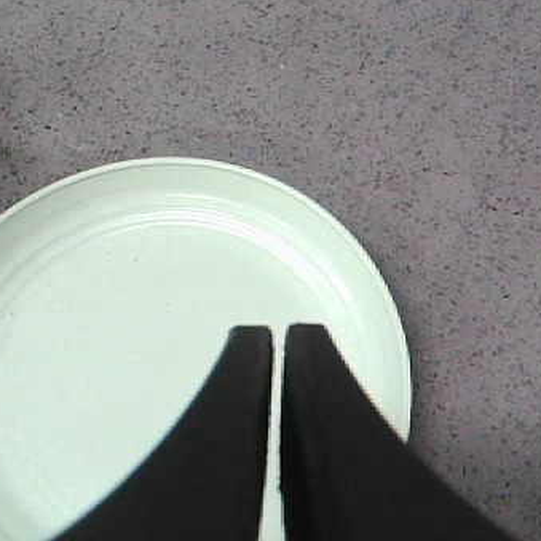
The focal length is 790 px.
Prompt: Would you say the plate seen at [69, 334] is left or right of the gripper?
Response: Should be left.

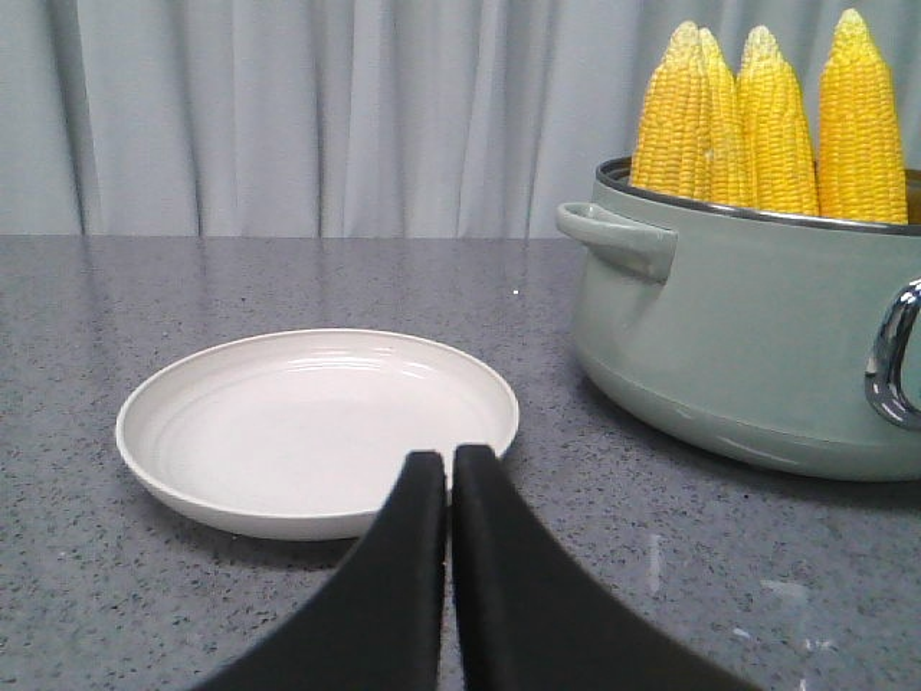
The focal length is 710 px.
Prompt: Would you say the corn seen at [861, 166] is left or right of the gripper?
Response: Should be right.

